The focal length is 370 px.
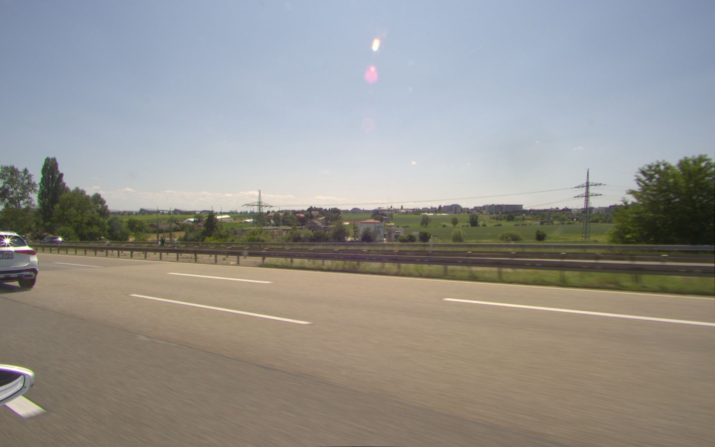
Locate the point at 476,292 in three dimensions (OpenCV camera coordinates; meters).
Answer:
(3.32, 1.69, 10.29)

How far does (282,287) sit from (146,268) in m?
9.79

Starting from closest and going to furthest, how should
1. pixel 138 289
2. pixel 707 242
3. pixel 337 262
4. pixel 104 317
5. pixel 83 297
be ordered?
pixel 104 317
pixel 83 297
pixel 138 289
pixel 337 262
pixel 707 242

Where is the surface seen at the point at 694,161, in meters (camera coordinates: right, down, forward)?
(22.81, -4.46, 24.77)

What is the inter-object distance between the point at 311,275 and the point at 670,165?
2729cm

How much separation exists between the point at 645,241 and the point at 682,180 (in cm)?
466

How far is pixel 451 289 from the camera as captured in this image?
10.8 meters

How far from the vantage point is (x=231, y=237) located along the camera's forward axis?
1975 inches

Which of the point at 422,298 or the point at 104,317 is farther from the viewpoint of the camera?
the point at 422,298

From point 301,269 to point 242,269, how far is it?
109 inches

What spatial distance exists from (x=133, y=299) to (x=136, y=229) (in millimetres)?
65477

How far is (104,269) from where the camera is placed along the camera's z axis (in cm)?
1670

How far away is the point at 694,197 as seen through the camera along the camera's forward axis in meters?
24.8

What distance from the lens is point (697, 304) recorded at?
859cm

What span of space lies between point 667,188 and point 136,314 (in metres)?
32.7

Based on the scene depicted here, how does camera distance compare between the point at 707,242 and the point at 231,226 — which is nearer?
the point at 707,242

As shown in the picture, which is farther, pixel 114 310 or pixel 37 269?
pixel 37 269

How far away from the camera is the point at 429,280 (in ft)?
43.4

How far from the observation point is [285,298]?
29.3 ft

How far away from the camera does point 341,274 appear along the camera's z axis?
1505 centimetres

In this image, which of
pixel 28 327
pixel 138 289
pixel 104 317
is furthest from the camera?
pixel 138 289

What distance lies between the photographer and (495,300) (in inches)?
357

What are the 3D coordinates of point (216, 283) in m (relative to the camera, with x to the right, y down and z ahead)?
(-4.58, 1.65, 11.86)
